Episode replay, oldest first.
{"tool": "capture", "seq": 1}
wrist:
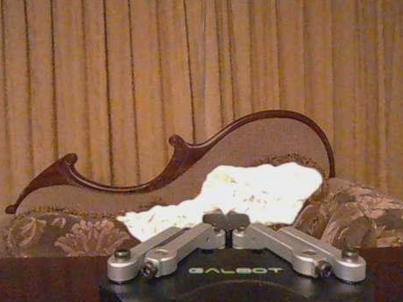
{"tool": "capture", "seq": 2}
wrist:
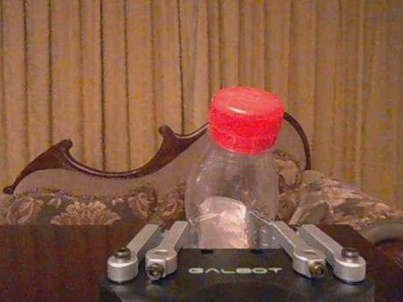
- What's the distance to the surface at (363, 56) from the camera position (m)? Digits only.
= 2.38
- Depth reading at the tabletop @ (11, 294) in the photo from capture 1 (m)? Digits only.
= 0.48
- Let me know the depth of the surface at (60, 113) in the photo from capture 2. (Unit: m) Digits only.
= 2.42
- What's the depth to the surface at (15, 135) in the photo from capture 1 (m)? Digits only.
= 2.32
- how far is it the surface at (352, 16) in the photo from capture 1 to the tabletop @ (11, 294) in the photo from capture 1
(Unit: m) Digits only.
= 2.42
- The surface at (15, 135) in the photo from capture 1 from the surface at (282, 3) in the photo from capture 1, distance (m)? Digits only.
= 2.01
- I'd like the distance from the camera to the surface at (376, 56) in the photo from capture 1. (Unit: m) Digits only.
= 2.23
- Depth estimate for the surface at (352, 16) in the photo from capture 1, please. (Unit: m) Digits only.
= 2.22
